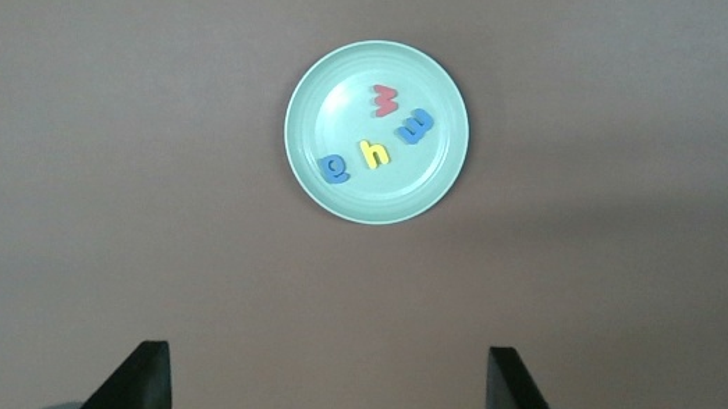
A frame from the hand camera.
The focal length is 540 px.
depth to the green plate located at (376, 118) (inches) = 24
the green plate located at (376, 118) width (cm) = 20
